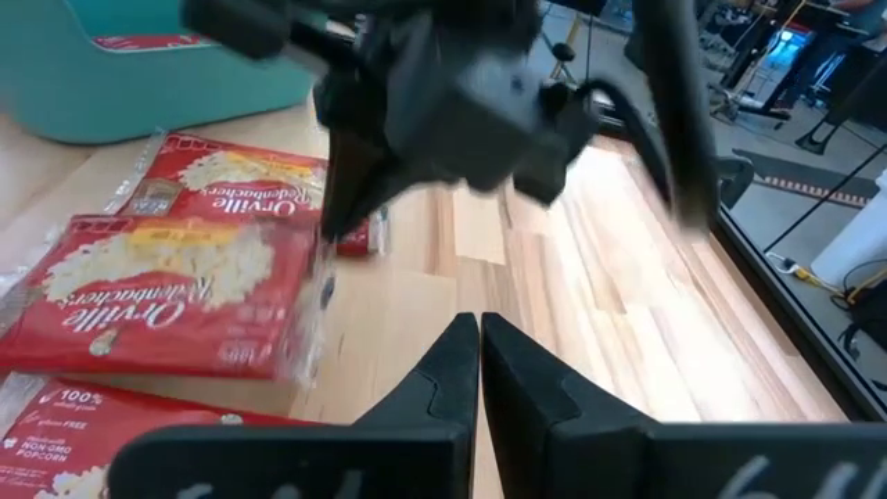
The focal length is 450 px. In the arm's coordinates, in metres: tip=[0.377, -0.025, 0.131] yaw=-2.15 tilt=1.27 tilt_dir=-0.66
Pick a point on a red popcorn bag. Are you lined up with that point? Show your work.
Red popcorn bag: pixel (69, 420)
Where the gripper would land if it went straight down: below the picture
Error right in the picture: about -0.135 m
Error up in the picture: about 0.025 m
Picture right, in the arm's axes = (cos(yaw), sin(yaw)) = (cos(-2.15), sin(-2.15)) = (-0.547, -0.837)
Picture up, in the arm's axes = (-sin(yaw), cos(yaw)) = (0.837, -0.547)
Move = error right * picture right + error up * picture up = -0.135 * (-0.547, -0.837) + 0.025 * (0.837, -0.547) = (0.095, 0.099) m
Target = tip + move = (0.377, -0.025) + (0.095, 0.099) = (0.472, 0.074) m
Distance to move = sqrt(0.095^2 + 0.099^2) = 0.137 m
Lined up (within 0.02 m)? 0.137 >= 0.02, so no
